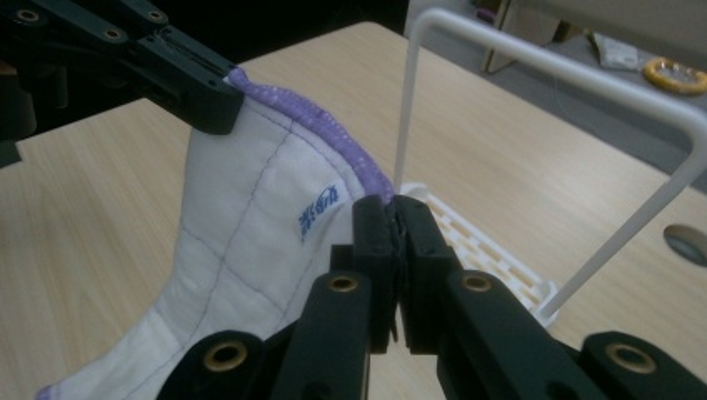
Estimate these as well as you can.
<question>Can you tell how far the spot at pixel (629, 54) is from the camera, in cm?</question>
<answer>Somewhere near 177.2 cm.</answer>
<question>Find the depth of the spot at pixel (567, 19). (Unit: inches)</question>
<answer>It's about 54.1 in away.</answer>
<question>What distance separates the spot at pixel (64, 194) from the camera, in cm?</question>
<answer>The camera is 35.9 cm from the spot at pixel (64, 194).</answer>
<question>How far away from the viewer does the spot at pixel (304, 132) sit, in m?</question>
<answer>Close to 0.145 m.</answer>
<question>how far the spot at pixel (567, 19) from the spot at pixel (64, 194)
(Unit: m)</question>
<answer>They're about 1.653 m apart.</answer>
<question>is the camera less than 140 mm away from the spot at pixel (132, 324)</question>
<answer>no</answer>
